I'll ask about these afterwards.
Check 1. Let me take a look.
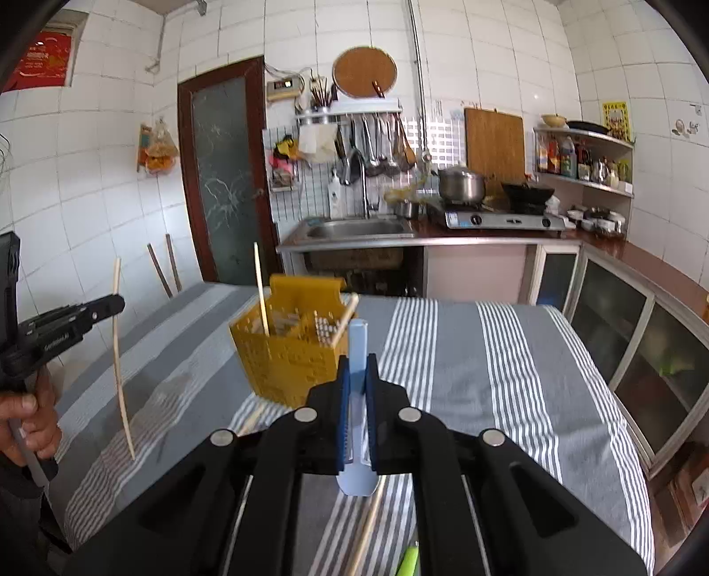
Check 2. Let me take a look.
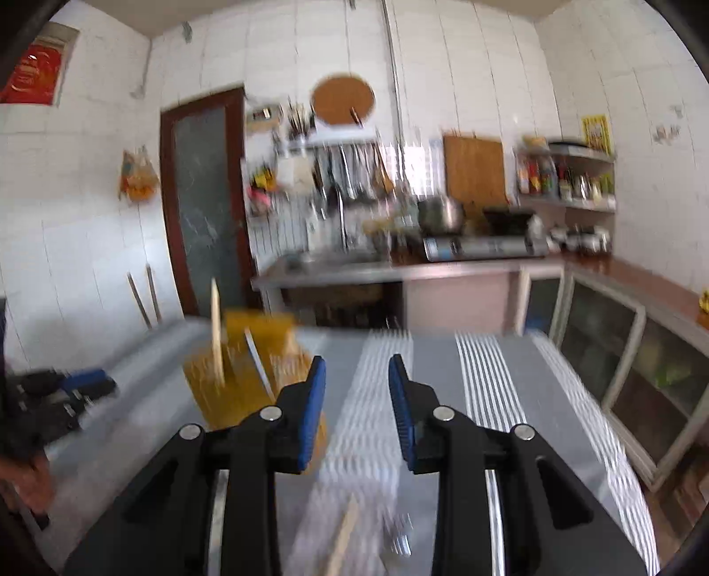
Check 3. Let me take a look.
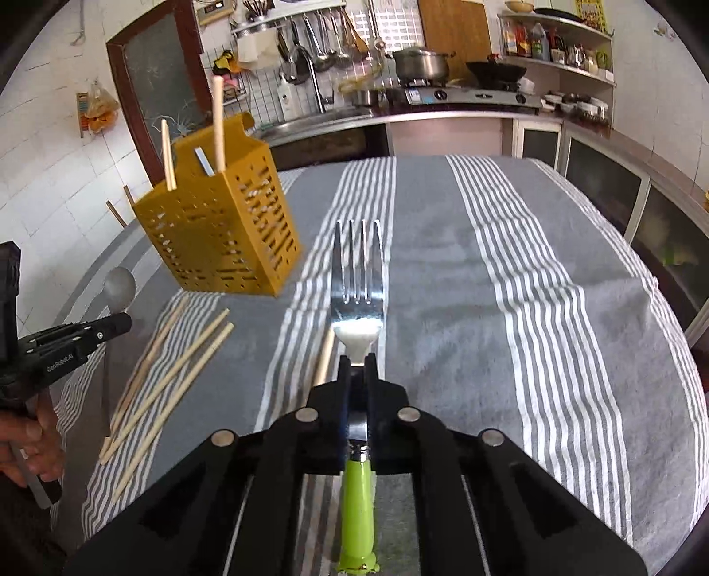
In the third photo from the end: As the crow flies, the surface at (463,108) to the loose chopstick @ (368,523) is 183.6 cm.
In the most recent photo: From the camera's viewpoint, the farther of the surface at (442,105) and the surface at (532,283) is the surface at (442,105).
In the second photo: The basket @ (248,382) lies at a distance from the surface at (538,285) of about 134.9 cm.
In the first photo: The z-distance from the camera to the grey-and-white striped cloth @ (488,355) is 41.4 cm.
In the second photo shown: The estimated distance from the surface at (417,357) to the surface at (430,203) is 91.3 cm.
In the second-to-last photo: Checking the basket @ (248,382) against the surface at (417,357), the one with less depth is the basket @ (248,382).
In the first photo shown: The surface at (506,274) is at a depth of 119.8 cm.
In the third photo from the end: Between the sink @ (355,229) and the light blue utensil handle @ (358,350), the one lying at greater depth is the sink.
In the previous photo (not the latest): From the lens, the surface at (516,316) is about 117.3 cm away.
